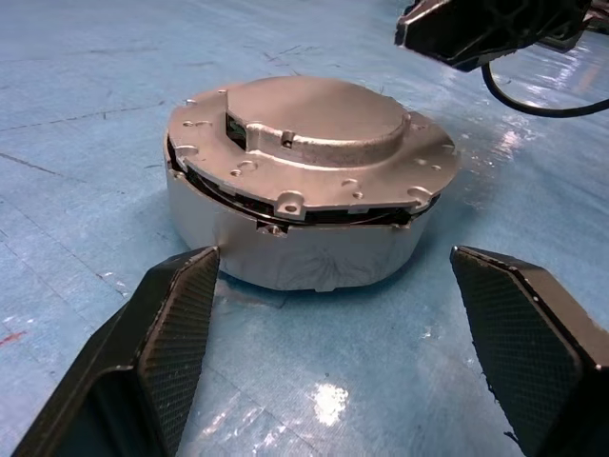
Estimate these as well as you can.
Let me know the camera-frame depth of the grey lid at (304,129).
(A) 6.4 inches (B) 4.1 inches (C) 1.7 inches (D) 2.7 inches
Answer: B
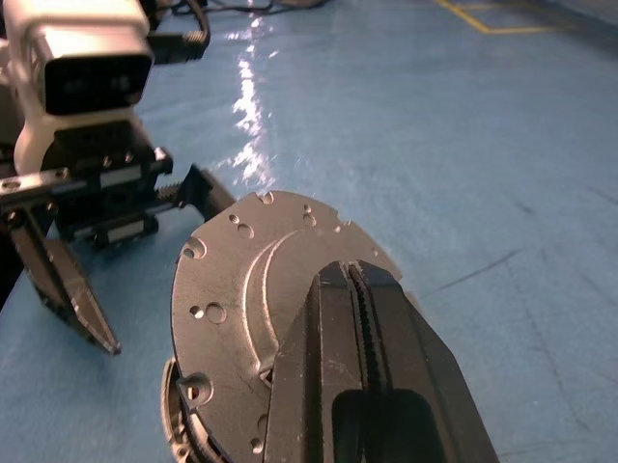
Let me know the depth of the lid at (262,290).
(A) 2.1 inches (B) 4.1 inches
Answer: B
